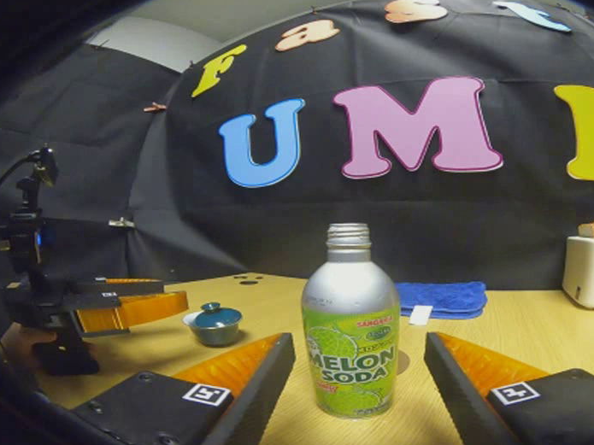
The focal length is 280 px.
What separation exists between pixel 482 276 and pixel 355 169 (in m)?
0.499

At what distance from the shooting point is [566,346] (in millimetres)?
220

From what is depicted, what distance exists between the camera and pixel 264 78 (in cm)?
85.8

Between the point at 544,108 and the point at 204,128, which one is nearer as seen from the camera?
the point at 544,108

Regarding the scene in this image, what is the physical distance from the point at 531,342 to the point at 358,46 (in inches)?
38.34

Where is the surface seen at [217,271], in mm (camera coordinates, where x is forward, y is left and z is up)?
(1075, 332, -217)

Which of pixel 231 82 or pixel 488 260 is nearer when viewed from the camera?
pixel 488 260

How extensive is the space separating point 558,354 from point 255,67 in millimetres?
1230

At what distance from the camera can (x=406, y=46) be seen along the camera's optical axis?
0.615 meters

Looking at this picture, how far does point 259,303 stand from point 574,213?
0.882 meters

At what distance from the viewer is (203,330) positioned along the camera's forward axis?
14.30 inches

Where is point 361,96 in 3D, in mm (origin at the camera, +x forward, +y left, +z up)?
(706, -165, 418)

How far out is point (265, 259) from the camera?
0.951m

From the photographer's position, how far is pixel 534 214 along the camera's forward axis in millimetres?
516

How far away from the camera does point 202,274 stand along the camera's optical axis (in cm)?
110.2

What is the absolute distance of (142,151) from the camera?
43.95 inches

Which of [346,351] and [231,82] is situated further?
[231,82]
